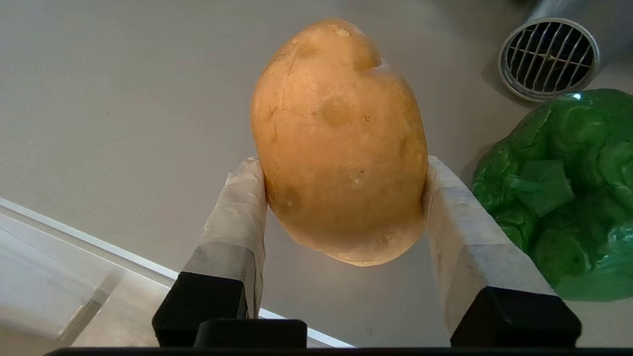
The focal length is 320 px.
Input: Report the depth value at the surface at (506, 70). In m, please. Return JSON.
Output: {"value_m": 0.197}
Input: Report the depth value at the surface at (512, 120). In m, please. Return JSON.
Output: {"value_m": 0.194}
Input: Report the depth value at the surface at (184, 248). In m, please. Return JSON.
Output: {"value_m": 0.145}
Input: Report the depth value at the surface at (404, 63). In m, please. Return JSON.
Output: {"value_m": 0.222}
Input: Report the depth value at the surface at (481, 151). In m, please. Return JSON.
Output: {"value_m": 0.180}
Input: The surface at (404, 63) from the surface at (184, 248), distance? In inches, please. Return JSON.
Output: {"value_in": 7.2}
